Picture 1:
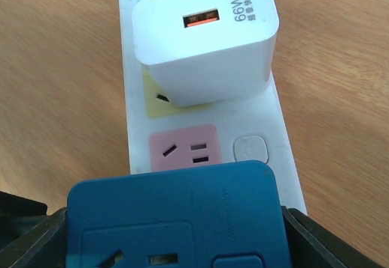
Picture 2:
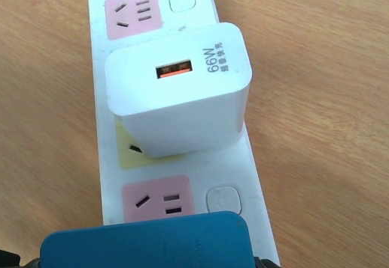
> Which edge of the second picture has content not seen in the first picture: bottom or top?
top
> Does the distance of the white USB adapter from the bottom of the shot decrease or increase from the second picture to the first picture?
increase
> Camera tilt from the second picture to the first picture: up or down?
down
